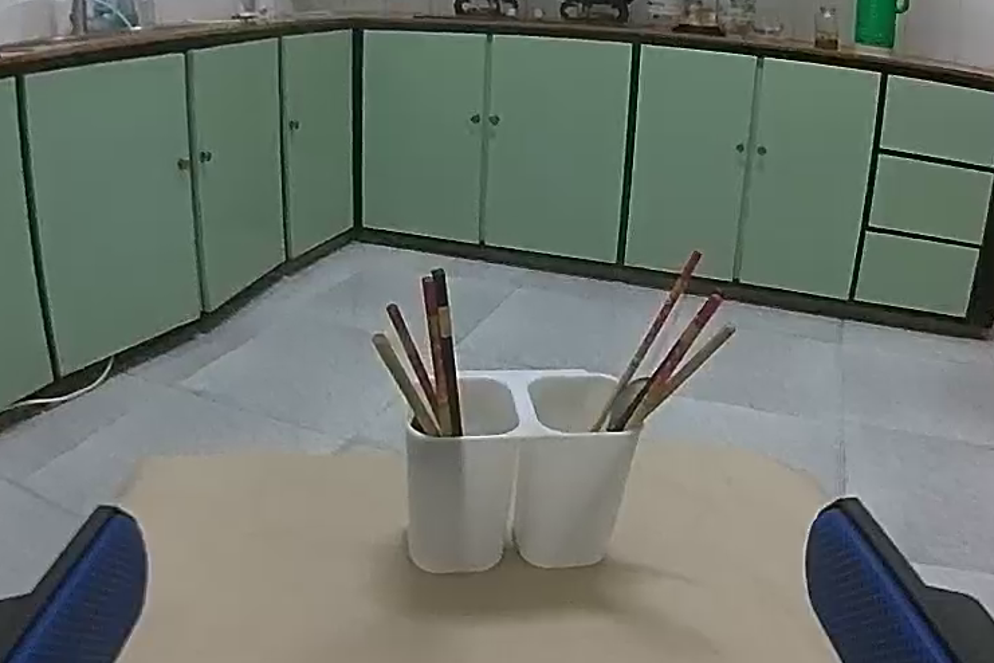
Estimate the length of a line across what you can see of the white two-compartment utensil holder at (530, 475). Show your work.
Real size ≈ 14.0 cm
Opposite edges: (408, 472), (630, 469)
Apparent size = √((630 − 408)² + (472 − 469)²) = 222 px
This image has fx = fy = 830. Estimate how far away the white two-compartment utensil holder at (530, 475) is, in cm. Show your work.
Distance = focal length × real size ÷ apparent size = 830 × 14.0 ÷ 222 = 52.3 cm
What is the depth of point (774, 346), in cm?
210.8
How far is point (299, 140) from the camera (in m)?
2.439
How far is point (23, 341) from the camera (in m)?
1.567
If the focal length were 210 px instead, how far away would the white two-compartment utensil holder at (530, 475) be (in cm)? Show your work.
Distance = focal length × real size ÷ apparent size = 210 × 14.0 ÷ 222 = 13.2 cm
